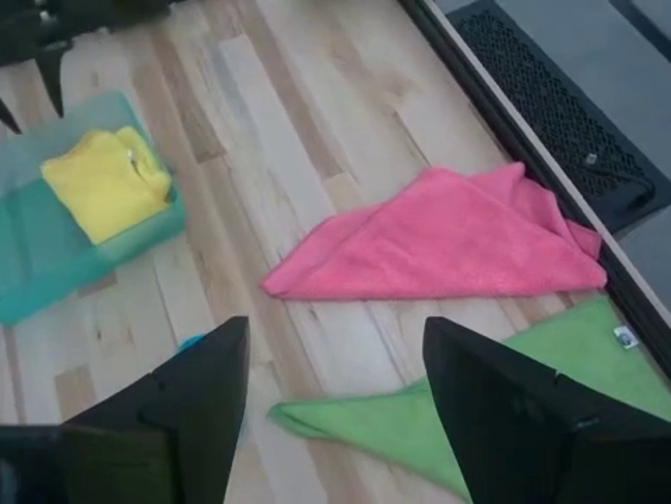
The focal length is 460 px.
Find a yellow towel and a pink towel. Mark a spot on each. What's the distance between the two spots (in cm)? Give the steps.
Yellow towel: pixel (106, 179), depth ≈ 50.6 cm
Pink towel: pixel (470, 237), depth ≈ 50.3 cm
Difference across the image ≈ 40.8 cm
Depth difference = 50.6 - 50.3 = 0.3 cm
Total distance = √(difference across the image² + depth difference²) = √(40.8² + 0.3²) = 40.8 cm
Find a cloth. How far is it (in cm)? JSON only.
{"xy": [390, 424], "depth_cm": 43.1}
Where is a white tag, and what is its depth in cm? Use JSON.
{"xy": [622, 331], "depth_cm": 46.0}
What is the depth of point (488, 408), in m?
0.078
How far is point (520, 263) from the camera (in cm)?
48.6
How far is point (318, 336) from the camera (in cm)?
48.1
